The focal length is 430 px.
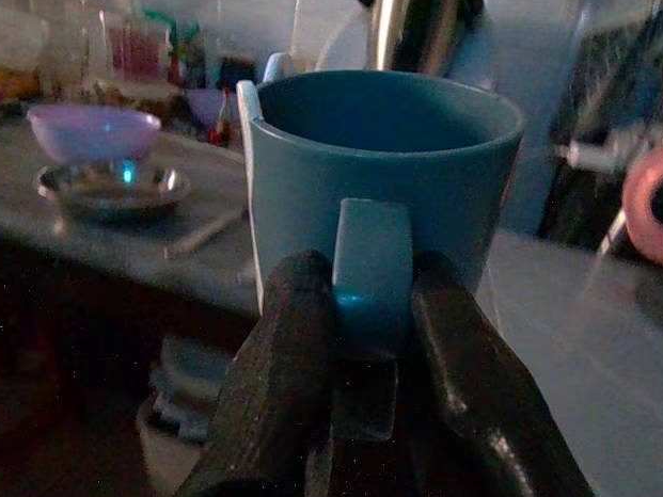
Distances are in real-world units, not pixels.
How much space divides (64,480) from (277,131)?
41.13 inches

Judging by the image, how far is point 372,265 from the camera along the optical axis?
0.249 feet

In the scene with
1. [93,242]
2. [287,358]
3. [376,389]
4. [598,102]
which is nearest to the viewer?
[287,358]

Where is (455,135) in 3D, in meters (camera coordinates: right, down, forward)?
(0.042, -0.039, 0.148)

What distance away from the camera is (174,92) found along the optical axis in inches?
33.12

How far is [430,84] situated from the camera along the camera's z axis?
0.149 meters

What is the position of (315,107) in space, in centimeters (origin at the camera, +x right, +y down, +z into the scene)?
(-0.6, -5.0, 15.2)

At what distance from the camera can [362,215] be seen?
8.4 cm

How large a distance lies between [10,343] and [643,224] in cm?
103.2

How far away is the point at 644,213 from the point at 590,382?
0.273 metres

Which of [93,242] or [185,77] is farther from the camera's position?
[185,77]

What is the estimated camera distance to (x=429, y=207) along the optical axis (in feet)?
0.304

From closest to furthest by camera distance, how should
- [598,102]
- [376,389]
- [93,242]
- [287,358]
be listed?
[287,358] → [376,389] → [93,242] → [598,102]

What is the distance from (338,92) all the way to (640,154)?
0.549m

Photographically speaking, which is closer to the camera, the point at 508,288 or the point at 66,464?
the point at 508,288

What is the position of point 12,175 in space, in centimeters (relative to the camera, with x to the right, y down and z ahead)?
(-37.6, -8.6, 50.4)

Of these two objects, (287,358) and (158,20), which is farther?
(158,20)

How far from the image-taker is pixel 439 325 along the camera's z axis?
6.7 cm

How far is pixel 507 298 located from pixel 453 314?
1.173 ft

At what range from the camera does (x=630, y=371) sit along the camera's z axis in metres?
0.305

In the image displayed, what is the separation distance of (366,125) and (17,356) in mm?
949

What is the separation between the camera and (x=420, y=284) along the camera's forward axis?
7.6 centimetres

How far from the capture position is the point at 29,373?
0.853 m
